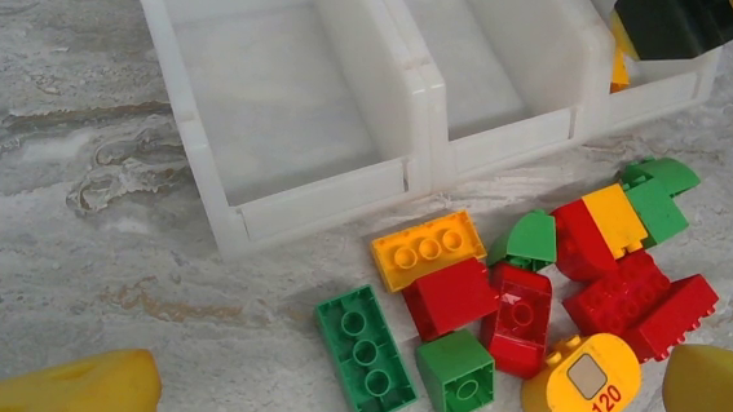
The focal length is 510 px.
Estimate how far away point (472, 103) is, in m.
0.361
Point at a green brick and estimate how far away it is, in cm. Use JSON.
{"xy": [360, 341], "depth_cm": 25.8}
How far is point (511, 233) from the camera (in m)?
0.294
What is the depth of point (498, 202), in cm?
33.7
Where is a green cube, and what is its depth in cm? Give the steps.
Position in the image: (526, 247)
Opposite edges: (495, 240), (555, 240)
Size in the image = 555 − 495 = 60 px
Physical size ≈ 3.5 cm
Depth = focal length × physical size ÷ size in the image = 510 × 3.5 ÷ 60 = 29.8 cm
